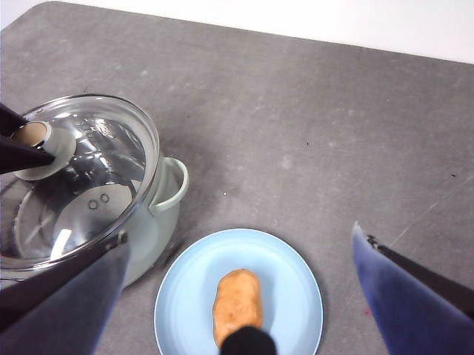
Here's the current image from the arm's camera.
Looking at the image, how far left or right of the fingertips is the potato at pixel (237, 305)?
left by 6 mm

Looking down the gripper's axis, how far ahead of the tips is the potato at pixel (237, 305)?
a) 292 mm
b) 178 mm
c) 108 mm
b) 178 mm

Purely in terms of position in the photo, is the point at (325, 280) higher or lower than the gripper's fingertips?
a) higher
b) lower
b) lower

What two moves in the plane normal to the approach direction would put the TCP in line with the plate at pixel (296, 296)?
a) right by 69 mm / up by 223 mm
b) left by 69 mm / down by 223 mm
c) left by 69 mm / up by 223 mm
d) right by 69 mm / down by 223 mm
d) right by 69 mm / down by 223 mm

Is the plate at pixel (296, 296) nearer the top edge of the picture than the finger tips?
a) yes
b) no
b) no

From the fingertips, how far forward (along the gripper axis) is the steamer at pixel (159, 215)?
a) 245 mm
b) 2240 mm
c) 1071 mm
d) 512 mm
a) 245 mm

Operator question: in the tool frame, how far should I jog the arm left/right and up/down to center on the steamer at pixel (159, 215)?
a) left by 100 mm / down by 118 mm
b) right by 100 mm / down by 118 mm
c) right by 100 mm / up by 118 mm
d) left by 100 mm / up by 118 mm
a) left by 100 mm / down by 118 mm

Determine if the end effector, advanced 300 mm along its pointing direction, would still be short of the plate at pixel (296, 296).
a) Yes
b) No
b) No

